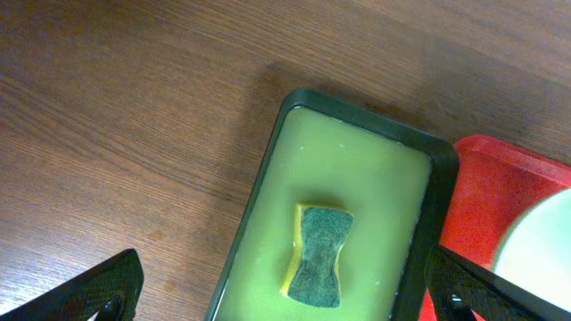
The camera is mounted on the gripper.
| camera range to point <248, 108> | 31 centimetres |
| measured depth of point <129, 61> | 31 centimetres |
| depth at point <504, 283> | 7 centimetres |
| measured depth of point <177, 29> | 32 centimetres |
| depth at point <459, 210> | 32 centimetres |
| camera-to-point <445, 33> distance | 35 centimetres |
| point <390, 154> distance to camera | 32 centimetres |
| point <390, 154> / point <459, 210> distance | 10 centimetres |
